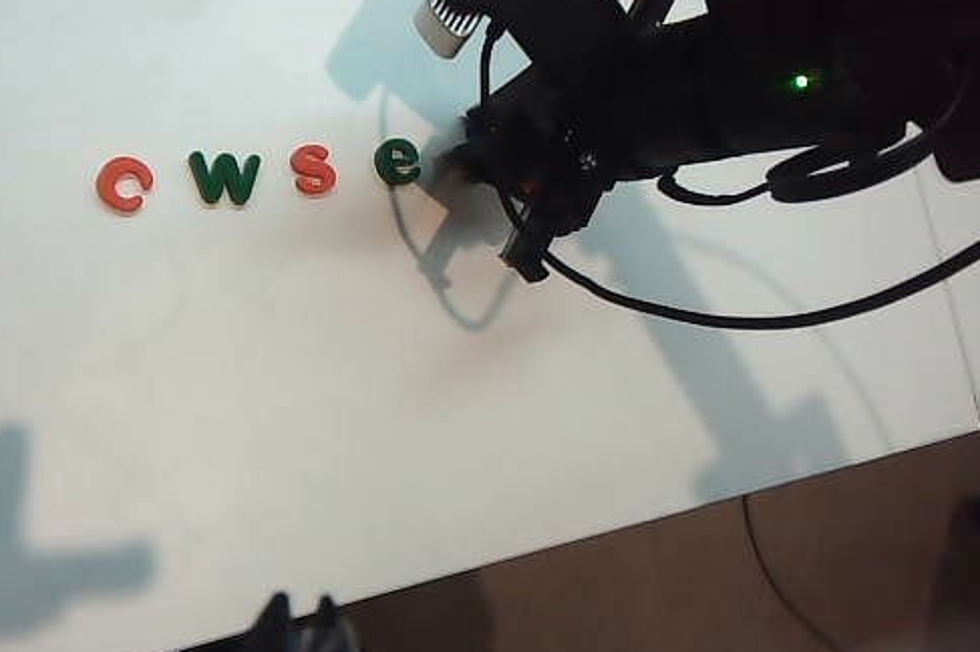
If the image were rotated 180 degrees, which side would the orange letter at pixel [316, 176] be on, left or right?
right

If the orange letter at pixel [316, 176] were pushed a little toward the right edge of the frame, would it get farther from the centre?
no

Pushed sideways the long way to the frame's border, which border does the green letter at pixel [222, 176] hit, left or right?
right

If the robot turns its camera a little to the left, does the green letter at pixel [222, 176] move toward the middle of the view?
yes

